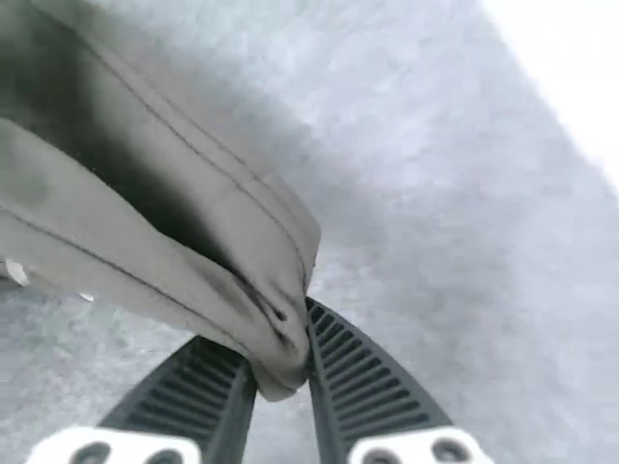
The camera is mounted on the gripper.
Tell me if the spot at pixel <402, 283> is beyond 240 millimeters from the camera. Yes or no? yes
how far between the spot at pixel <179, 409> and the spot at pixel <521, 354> about 317 millimeters
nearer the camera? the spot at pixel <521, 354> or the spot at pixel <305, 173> the spot at pixel <305, 173>
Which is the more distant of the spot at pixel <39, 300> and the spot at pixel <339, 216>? the spot at pixel <339, 216>
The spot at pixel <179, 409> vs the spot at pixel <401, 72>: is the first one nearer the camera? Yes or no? yes
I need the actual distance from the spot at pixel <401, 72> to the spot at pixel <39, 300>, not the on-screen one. about 268 millimeters
